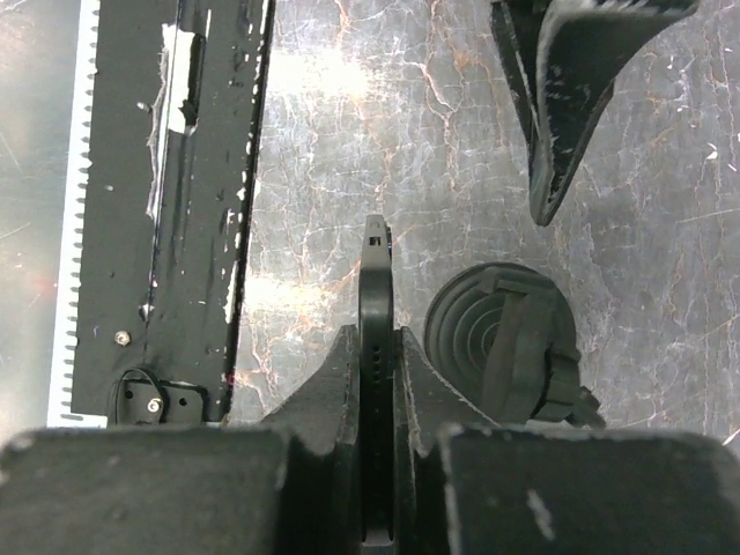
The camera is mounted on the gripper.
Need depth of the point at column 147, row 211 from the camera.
14.3 in
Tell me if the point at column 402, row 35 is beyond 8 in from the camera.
yes
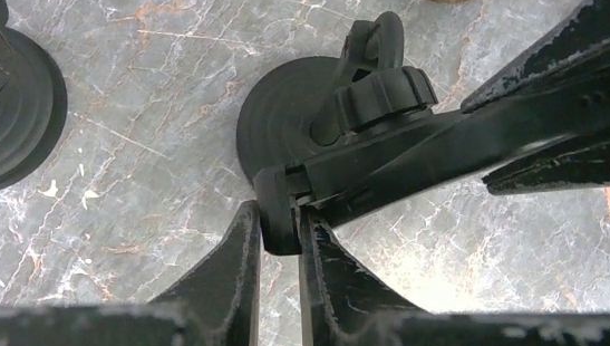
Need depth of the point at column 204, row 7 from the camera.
13.3 in
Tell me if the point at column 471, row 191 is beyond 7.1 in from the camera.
yes
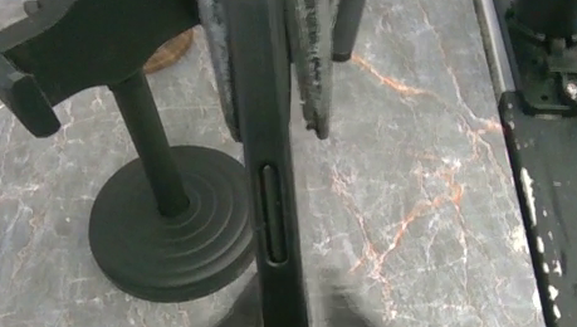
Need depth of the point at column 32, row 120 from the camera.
6.7 in
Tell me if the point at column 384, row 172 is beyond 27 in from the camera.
no
